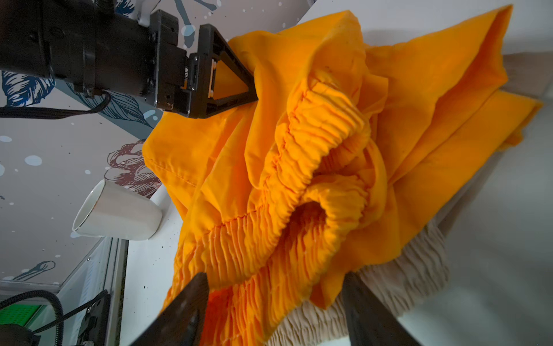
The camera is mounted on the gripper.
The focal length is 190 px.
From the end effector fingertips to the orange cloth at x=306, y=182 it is 0.048 meters.
